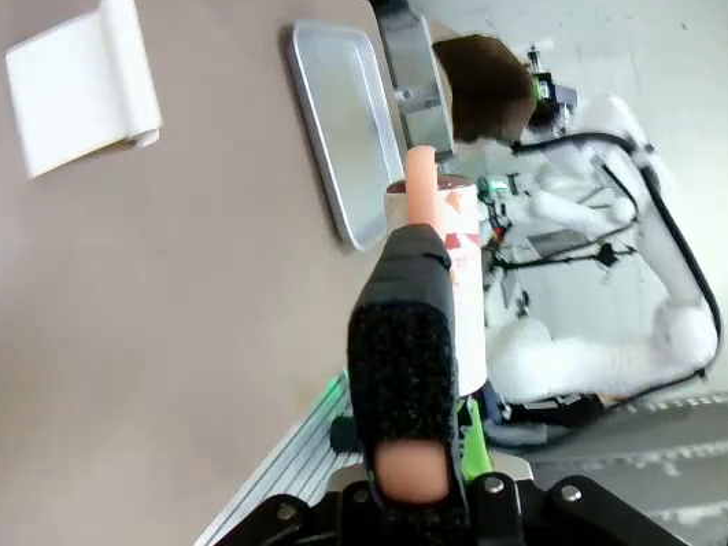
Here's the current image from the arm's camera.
Tell me the distance from the viewpoint to the table at pixel (x=154, y=310). In centimetres, please.
That's 42.0 centimeters.
camera to the point at (x=62, y=121) distance pls
In centimetres, please.
Roughly 30.9 centimeters.
The point at (x=348, y=2) is how far from the table at pixel (x=154, y=310)? In centimetres, please.
Approximately 76.7 centimeters.
What's nearer the camera in this picture, the point at (x=159, y=438) or the point at (x=695, y=476)?
The closer one is the point at (x=159, y=438).
